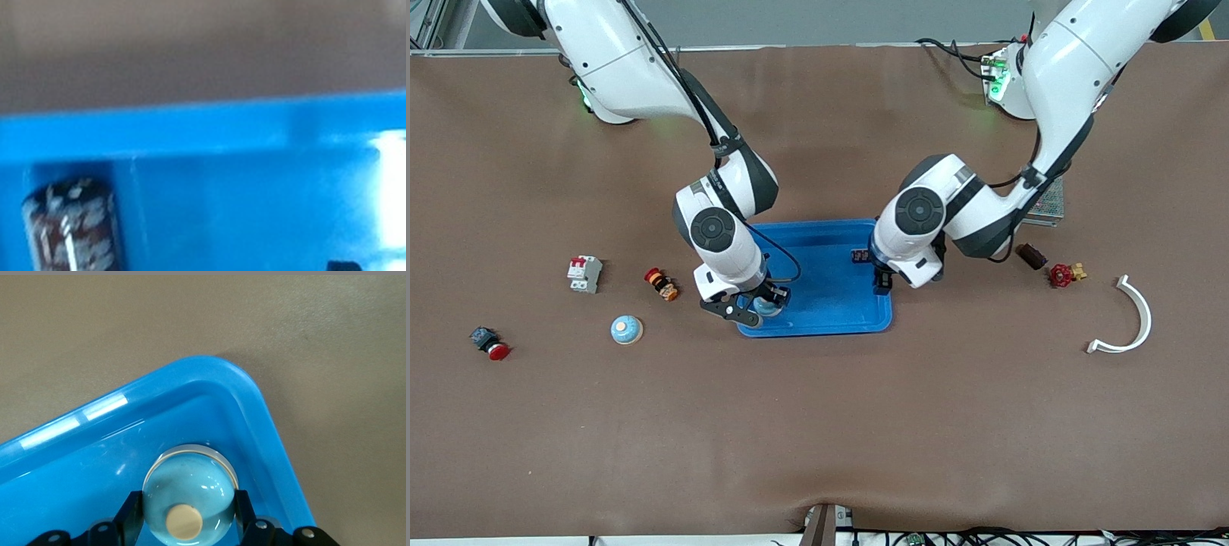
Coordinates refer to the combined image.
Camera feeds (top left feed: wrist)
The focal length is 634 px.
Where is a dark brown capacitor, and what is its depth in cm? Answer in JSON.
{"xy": [77, 255], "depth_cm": 20.4}
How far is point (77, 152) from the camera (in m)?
0.187
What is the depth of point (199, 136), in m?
0.179
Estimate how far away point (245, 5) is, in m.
0.204
